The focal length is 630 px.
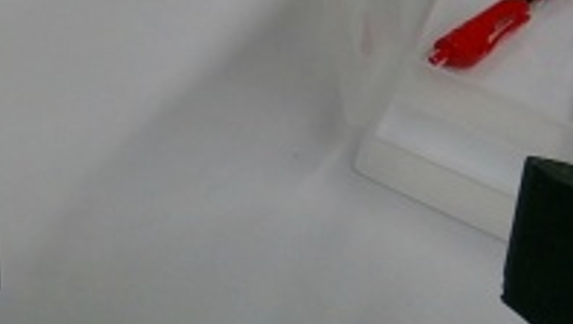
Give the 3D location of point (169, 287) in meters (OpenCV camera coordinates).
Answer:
(-0.035, 0.037, 0.181)

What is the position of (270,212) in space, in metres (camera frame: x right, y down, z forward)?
(-0.006, 0.016, 0.203)

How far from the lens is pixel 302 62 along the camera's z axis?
24.8cm

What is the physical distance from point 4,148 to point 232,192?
0.078 metres

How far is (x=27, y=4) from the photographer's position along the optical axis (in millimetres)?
241

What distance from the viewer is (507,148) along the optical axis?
9.40 inches

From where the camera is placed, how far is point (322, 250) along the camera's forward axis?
0.199 metres

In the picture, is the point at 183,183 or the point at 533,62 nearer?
the point at 183,183

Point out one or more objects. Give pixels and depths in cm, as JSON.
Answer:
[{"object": "pen", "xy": [519, 10], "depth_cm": 27.6}]

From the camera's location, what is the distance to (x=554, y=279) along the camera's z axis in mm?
96

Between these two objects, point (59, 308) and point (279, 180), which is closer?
point (59, 308)

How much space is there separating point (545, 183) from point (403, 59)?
0.508 ft

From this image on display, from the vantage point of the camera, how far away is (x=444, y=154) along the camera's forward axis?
0.761 feet

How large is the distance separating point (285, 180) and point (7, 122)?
9.7 centimetres

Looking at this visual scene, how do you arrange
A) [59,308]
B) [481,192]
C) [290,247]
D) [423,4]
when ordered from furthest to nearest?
[423,4] > [481,192] > [290,247] > [59,308]

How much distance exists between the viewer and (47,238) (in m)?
0.183

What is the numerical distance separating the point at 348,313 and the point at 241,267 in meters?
0.034

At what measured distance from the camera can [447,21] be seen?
0.278 m
